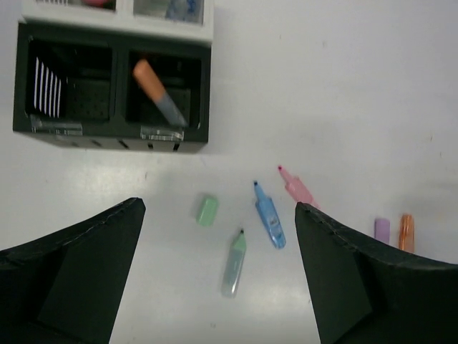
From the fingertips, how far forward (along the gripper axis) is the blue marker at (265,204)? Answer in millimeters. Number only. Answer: 163
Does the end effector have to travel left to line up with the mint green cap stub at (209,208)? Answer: Yep.
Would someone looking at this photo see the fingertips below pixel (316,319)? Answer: Nope.
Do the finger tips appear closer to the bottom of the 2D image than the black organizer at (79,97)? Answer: Yep.
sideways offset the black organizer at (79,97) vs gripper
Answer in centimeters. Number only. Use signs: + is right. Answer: -19.7
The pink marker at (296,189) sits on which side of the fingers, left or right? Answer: right
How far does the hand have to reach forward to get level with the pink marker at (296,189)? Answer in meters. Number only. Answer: 0.191
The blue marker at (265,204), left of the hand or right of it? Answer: right
